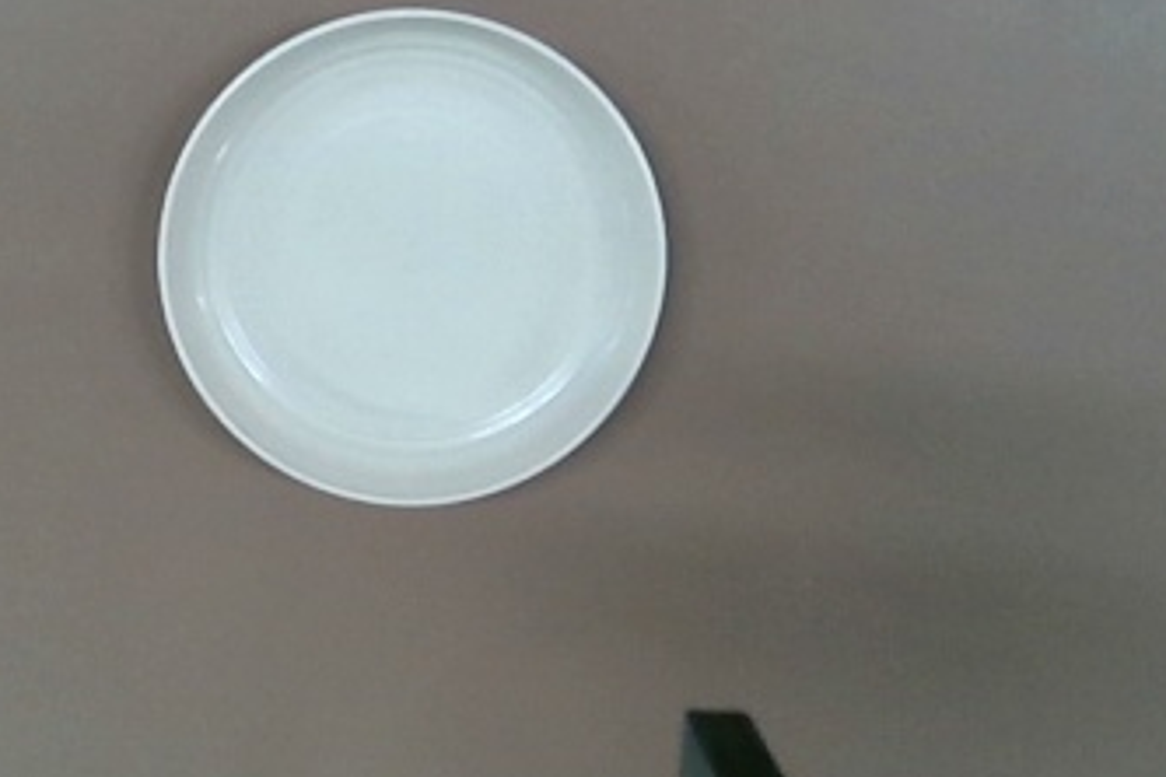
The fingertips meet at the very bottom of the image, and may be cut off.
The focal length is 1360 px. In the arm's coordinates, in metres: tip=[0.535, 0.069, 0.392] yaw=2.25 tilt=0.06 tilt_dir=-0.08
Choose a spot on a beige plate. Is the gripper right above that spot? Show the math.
Beige plate: pixel (418, 260)
Spot straight below the gripper: (387, 241)
Offset right in the picture ~ 0.012 m
Offset up in the picture ~ -0.009 m
Picture right, in the arm's axes = (cos(yaw), sin(yaw)) = (cos(2.25), sin(2.25)) = (-0.628, 0.778)
Picture up, in the arm's axes = (-sin(yaw), cos(yaw)) = (-0.778, -0.628)
Move = offset right * picture right + offset up * picture up = 0.012 * (-0.628, 0.778) + (-0.009) * (-0.778, -0.628) = (-0.001, 0.015) m
Target = tip + move = (0.535, 0.069) + (-0.001, 0.015) = (0.534, 0.084) m
Distance to move = sqrt((-0.001)**2 + 0.015**2) = 0.015 m
Lined up (within 0.02 m)? 0.015 < 0.02, so yes
